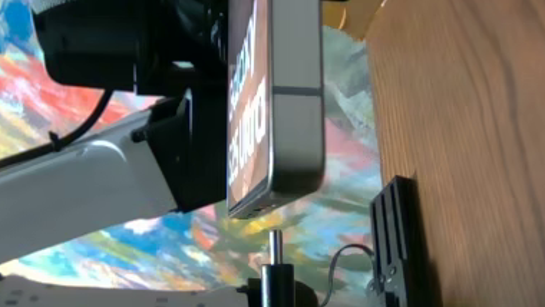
How far away from the viewer does the point at x=372, y=62 sit? Round it. Spell it out.
seventy-one centimetres
Can you tell me whether the point at x=332, y=254 or the point at x=258, y=129 is closer to the camera?
the point at x=258, y=129
Compared with the point at x=48, y=93, is the point at x=349, y=271 closer to the camera?
no
If I'm looking through this camera, how far away is the point at x=402, y=284? Round it. Spell it out.
forty-two centimetres
depth of the point at x=422, y=195
Round it. Spell it out.
forty-eight centimetres
Give the 3D distance separating the point at x=332, y=254 and the point at x=402, y=284. Round it. Spell it out.
ninety-three centimetres
How distant is the point at x=422, y=195 from the point at x=349, y=271? Round it. Spell it out.
ninety-one centimetres
